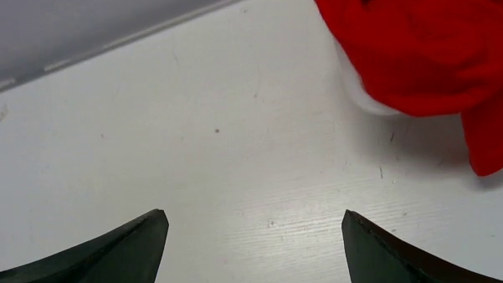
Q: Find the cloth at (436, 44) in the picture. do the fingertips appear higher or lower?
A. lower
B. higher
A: A
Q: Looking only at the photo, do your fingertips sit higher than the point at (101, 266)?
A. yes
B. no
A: A
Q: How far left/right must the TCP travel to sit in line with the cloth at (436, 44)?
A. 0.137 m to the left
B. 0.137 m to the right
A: B
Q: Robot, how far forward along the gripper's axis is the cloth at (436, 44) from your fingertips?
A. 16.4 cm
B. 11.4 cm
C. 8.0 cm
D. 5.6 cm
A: A
